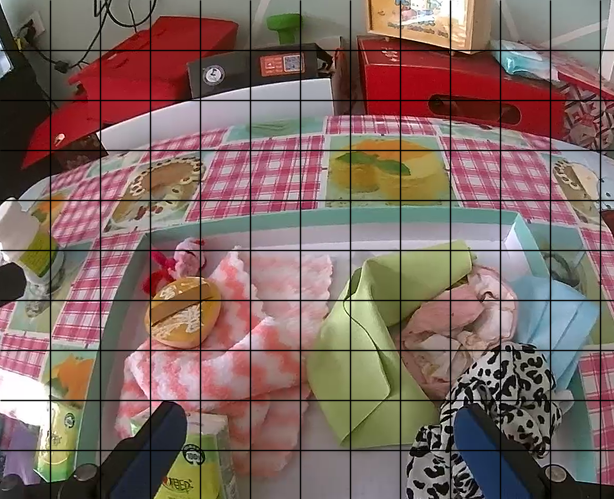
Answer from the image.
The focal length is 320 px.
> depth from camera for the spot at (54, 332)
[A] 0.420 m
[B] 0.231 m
B
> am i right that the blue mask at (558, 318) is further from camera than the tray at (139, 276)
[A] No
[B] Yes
A
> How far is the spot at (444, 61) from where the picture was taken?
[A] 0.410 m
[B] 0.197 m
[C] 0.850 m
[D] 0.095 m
A
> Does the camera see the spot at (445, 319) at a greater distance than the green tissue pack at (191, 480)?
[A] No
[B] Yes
B
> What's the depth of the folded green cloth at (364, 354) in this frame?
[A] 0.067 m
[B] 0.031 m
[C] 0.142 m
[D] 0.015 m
C
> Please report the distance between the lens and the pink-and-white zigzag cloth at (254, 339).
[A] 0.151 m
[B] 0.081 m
A
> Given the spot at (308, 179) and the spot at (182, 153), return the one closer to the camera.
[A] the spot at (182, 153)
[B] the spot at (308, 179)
B
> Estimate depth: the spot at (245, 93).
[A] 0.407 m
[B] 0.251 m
A
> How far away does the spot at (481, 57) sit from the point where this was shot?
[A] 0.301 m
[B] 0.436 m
B
